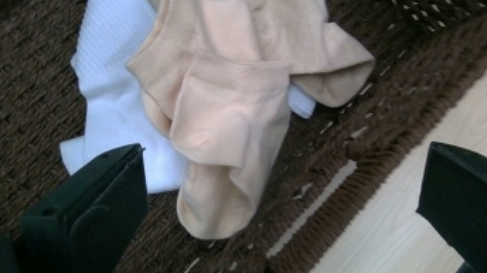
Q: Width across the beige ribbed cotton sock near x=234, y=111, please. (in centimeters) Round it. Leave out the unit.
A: 7
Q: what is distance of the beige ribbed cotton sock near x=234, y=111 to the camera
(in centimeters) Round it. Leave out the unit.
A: 20
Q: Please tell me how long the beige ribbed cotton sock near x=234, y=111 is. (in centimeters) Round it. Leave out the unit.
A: 11
